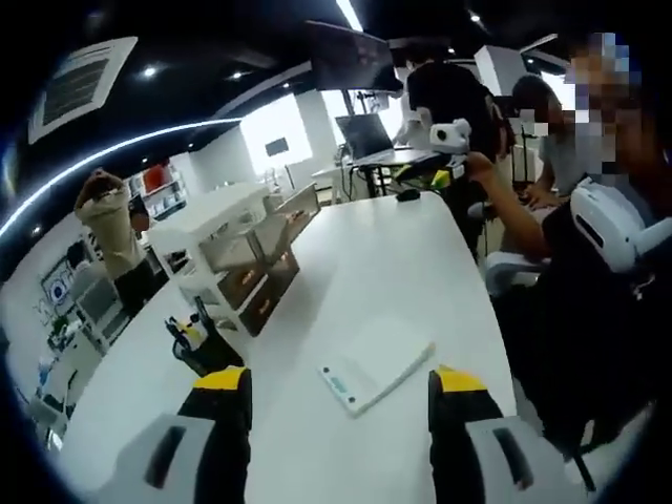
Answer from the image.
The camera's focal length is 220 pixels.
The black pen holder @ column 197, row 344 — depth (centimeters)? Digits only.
25.1
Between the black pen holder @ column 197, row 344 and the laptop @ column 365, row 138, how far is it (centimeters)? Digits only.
100.3
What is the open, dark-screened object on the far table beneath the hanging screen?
a laptop
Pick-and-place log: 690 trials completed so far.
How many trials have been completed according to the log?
690 trials
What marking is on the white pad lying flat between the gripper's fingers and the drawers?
teal lettering and dark dots
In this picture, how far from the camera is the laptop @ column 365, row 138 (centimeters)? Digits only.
89.3
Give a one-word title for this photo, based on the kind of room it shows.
Office
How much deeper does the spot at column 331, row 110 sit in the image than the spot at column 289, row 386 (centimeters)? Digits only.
364.0
